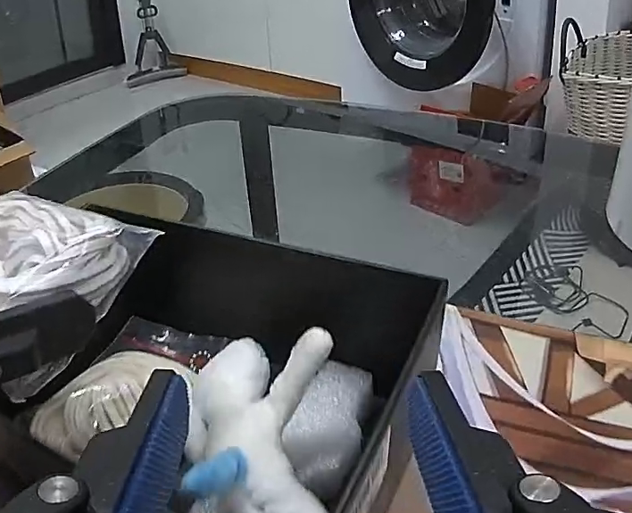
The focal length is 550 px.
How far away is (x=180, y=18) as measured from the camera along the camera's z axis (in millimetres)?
2114

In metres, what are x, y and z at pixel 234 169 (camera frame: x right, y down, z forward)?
(-0.096, -0.102, 0.640)

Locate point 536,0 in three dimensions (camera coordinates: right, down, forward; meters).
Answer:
(0.506, -0.581, 1.081)

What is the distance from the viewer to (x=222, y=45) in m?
2.041

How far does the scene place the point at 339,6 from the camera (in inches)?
60.66

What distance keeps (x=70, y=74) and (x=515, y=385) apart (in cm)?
239.4

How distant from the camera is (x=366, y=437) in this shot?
0.664 feet

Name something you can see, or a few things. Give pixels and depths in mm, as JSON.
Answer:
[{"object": "black box", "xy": [273, 285], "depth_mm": 223}]

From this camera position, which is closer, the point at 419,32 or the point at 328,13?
the point at 419,32

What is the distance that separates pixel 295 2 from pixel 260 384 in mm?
1715

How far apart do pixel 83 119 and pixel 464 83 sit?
1435 millimetres

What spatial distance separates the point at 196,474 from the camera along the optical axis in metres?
0.136

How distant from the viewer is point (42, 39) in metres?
1.983

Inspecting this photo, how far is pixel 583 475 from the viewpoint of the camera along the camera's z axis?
0.641ft

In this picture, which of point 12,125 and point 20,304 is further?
point 12,125

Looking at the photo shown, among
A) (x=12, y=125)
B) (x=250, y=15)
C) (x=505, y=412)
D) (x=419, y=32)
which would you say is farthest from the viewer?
(x=250, y=15)

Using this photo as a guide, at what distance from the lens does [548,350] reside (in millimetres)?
258

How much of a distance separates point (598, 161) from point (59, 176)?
50.7 centimetres
